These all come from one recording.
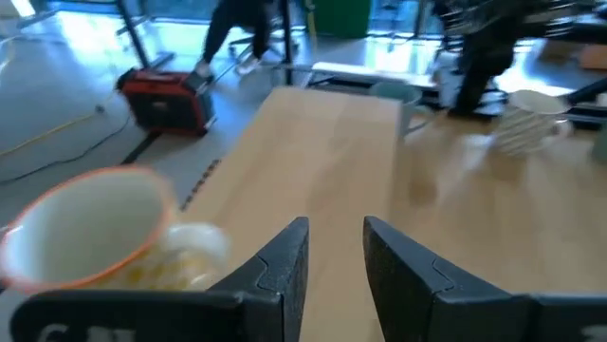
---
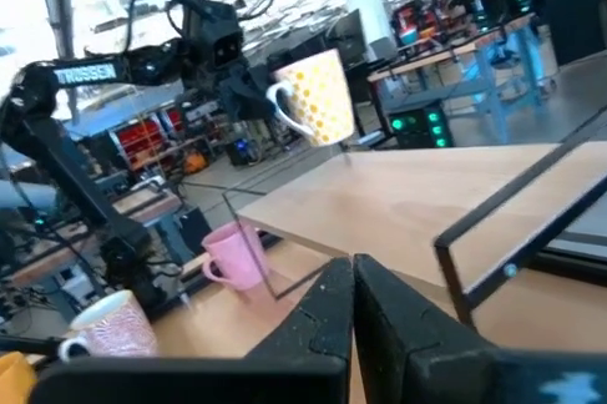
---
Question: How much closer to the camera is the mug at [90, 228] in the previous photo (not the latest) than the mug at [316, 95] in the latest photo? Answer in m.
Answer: 0.317 m

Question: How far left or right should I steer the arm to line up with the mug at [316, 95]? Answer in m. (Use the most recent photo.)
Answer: Left 0.003 m

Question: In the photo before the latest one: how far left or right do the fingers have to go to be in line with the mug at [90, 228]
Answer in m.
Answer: Left 0.143 m

